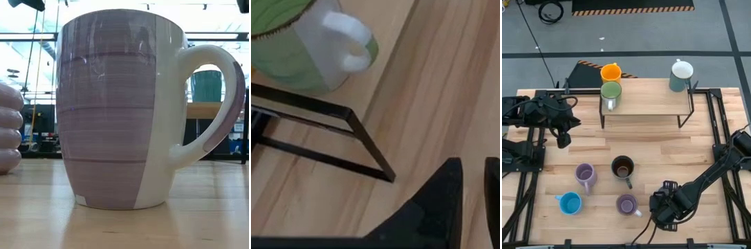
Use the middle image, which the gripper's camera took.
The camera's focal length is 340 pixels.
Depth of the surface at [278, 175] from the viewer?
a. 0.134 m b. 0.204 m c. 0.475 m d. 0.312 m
c
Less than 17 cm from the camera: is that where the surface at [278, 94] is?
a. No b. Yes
a
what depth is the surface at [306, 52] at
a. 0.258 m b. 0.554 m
a
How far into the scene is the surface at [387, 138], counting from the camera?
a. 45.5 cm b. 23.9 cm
a
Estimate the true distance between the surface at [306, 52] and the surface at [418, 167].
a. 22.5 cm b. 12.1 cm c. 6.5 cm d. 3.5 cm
a
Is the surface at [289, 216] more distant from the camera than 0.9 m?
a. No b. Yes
a
